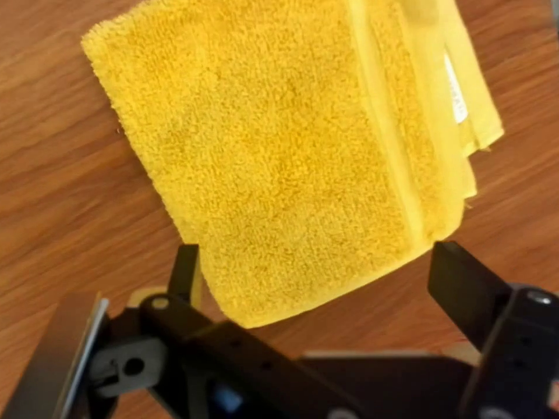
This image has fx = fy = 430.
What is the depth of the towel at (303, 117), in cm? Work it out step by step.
Physical span ≈ 18.2 cm
Opposite edges: (157, 190), (454, 43)
Span in pixels = sqrt((454 - 157)^2 + (190 - 43)^2) = 331 px
Depth = focal length * physical span / span in pixels = 430 * 18.2 / 331 = 23.6 cm
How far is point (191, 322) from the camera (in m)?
0.105
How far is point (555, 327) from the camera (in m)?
0.095
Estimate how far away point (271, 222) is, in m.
0.253
